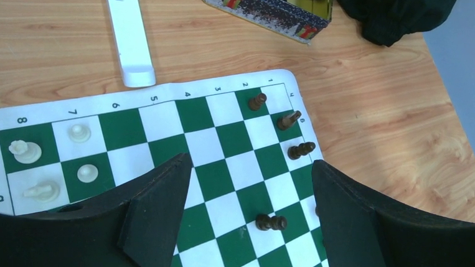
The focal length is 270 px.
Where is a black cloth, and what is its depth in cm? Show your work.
Position in the image: (399, 6)
Edge pixels: (345, 12), (450, 12)
Size in the image = 450 − 345 = 105 px
True size ≈ 16.2 cm
Distance from the camera = focal length × true size ÷ size in the image = 270 × 16.2 ÷ 105 = 41.7 cm
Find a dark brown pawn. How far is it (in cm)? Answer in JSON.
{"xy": [275, 223], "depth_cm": 26.3}
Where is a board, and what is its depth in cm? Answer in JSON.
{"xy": [152, 122], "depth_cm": 27.4}
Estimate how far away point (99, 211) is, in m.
0.070
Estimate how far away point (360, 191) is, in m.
0.095
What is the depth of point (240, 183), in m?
0.297
